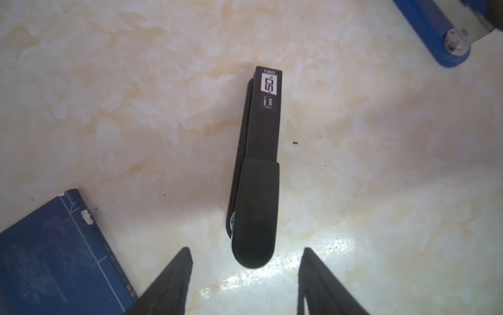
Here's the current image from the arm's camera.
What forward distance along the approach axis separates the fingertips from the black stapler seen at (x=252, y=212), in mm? About 23 millimeters
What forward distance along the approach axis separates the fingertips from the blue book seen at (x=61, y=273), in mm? About 36 millimeters
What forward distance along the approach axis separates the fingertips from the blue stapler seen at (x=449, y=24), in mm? About 159 millimeters
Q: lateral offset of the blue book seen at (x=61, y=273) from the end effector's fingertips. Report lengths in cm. Left: 16.1 centimeters
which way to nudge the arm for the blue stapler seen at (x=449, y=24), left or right Right
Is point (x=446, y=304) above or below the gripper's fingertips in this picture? Below
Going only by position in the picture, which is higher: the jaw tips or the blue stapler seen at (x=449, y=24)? The blue stapler seen at (x=449, y=24)
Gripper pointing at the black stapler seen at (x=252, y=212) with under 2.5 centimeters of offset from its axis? Yes
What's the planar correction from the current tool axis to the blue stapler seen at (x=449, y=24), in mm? Right: 217 millimeters and up: 120 millimeters
